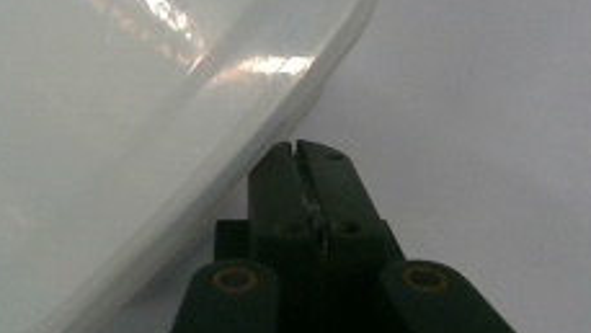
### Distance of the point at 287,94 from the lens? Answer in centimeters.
14.8 cm, roughly.

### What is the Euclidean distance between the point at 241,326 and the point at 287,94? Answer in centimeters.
Estimated: 9.2 cm.

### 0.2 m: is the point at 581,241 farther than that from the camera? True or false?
False.

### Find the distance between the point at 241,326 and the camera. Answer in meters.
It's 0.064 m away.

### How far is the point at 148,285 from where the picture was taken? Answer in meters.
That's 0.144 m.

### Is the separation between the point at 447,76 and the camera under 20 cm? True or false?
True.

